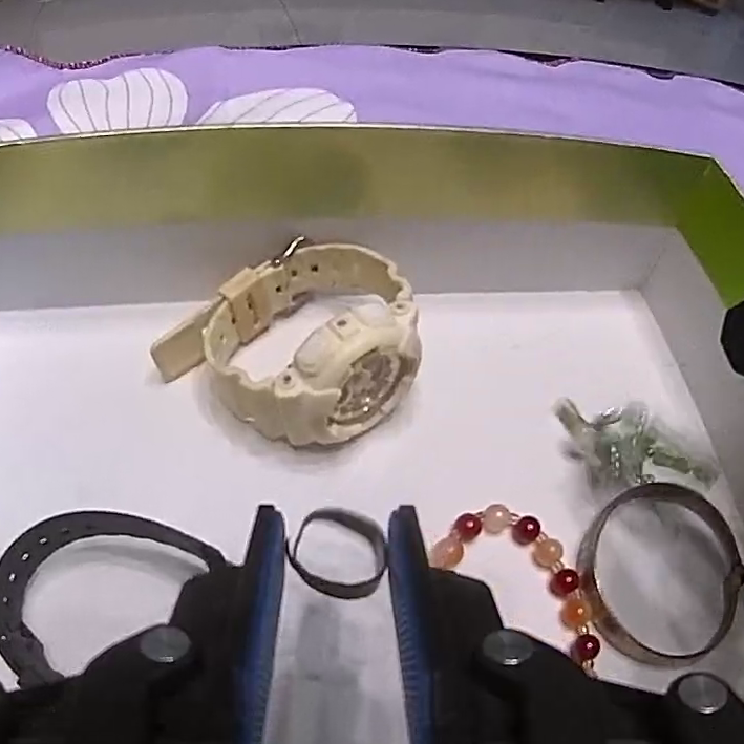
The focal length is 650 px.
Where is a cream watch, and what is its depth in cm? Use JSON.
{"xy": [353, 368], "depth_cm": 16.9}
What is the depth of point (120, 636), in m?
0.153
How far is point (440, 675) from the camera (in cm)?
7.5
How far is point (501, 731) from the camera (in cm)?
6.7
